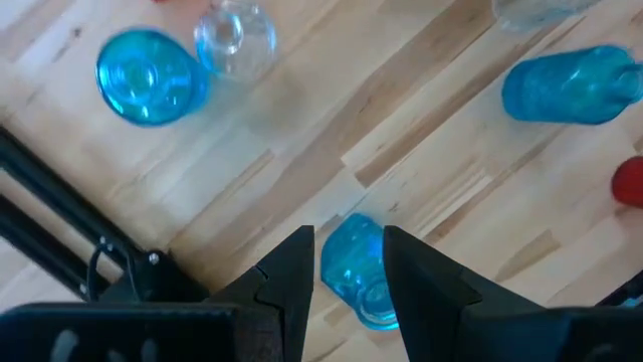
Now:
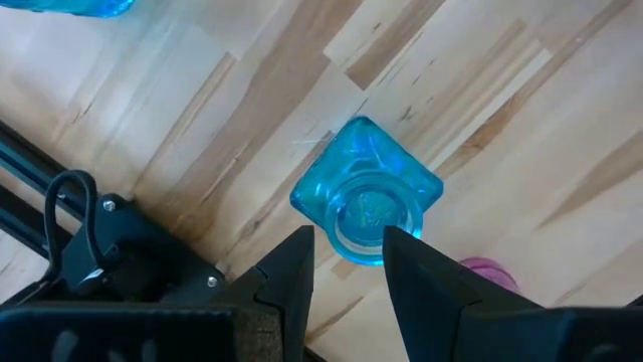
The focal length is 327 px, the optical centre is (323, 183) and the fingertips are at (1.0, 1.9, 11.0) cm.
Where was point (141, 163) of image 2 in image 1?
[182, 222]
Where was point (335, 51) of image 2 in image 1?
[349, 159]
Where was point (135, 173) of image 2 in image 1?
[175, 230]
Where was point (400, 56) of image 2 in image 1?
[393, 168]
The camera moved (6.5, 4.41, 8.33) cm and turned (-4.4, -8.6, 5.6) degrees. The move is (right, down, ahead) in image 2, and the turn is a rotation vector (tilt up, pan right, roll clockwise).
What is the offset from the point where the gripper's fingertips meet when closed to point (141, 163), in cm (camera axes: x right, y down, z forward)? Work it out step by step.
In image 1: (182, 222)
Lens distortion: small
Corrected for the turn = (182, 222) rotated by (4.4, 8.6, -5.6) degrees = (241, 206)
Parallax in x = 241 - 141 = 100 px
Pixels from centre = 241 - 323 = -82 px
Depth = (focal length · move right - pixels from centre · move ahead) / parallax = (327 · 6.5 - (-82) · 8.33) / 100 = (2125.5 - (-683.06)) / 100 = 2808.56 / 100 = 28.1 cm
Right of the camera ≈ -15.8 cm
Down from the camera ≈ -1.8 cm
From the fingertips = (right, down, depth) - fingertips = (-15.8, -1.8, 28.1) - (1.0, 1.9, 11.0) = (-16.8, -3.7, 17.1) cm
Is that point where the fingertips would close? no
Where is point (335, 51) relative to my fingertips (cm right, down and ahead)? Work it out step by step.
In image 1: (349, 159)
Lens distortion: small
Corrected for the turn = (349, 159) rotated by (4.4, 8.6, -5.6) degrees = (396, 128)
Parallax in y = 128 - 51 = 77 px
Pixels from centre = 128 - 183 = -55 px
Depth = (focal length · move down - pixels from centre · move ahead) / parallax = (327 · 4.41 - (-55) · 8.33) / 77 = (1442.07 - (-458.15)) / 77 = 1900.22 / 77 = 24.7 cm
Right of the camera = (x - centre x) · depth / focal length = (335 - 323) · 24.7 / 327 = 0.9 cm
Down from the camera = (y - centre y) · depth / focal length = (51 - 183) · 24.7 / 327 = -10.0 cm
From the fingertips = (right, down, depth) - fingertips = (0.9, -10.0, 24.7) - (1.0, 1.9, 11.0) = (-0.1, -11.9, 13.7) cm
Is that point where the fingertips would close? no
